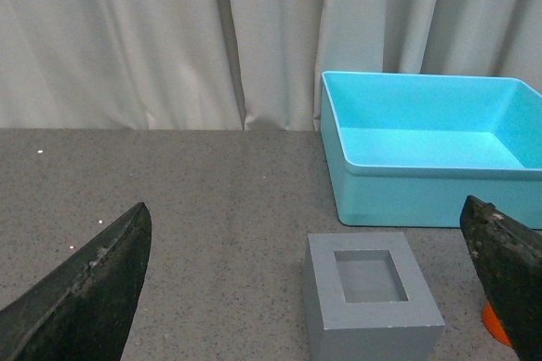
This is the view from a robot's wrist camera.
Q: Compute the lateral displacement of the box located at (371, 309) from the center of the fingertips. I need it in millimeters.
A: right by 69 mm
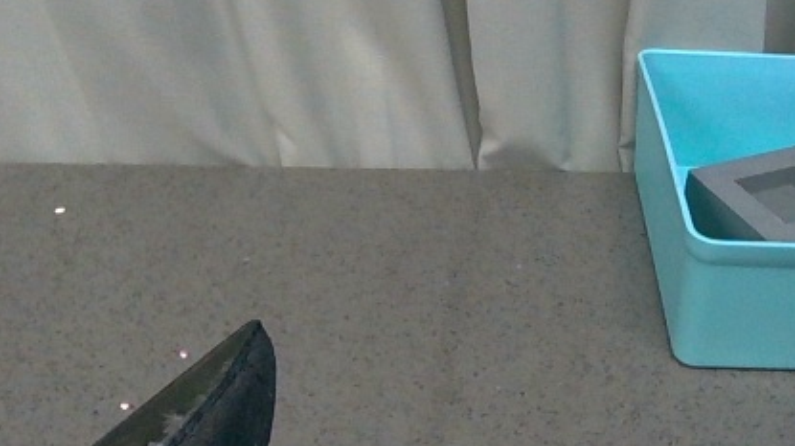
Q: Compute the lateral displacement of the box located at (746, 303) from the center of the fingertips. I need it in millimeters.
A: right by 116 mm
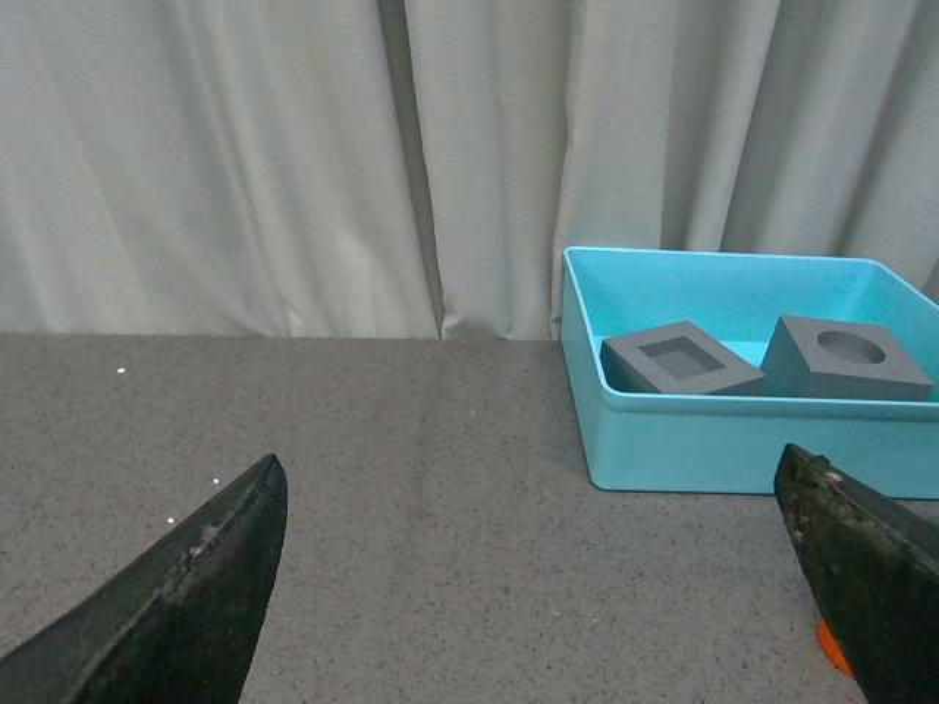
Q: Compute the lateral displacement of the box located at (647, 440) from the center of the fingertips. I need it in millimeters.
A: right by 116 mm
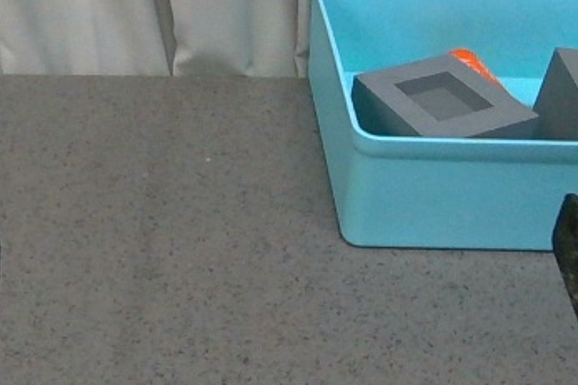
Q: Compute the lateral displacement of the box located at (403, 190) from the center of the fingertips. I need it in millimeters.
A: right by 114 mm
